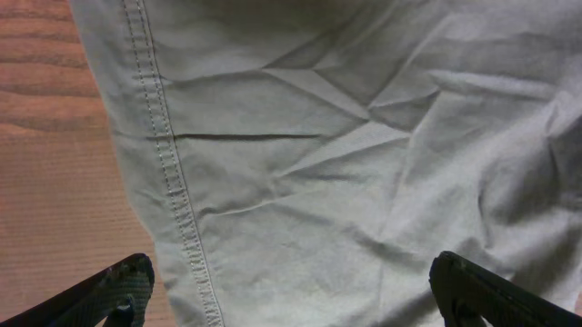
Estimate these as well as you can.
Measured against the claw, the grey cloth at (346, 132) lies right.
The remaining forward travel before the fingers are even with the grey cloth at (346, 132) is 4.1 in.
